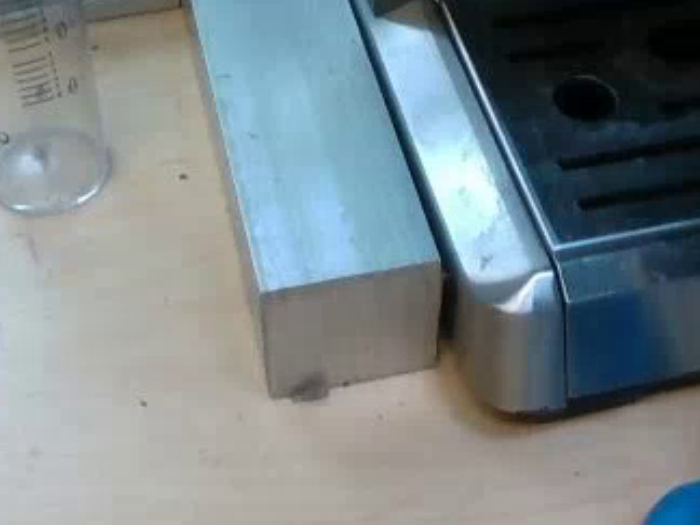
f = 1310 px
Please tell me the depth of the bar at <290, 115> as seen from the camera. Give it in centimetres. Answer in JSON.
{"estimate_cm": 39.3}
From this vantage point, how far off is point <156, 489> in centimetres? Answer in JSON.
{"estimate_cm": 36.9}
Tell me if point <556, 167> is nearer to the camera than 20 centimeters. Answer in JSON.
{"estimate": false}
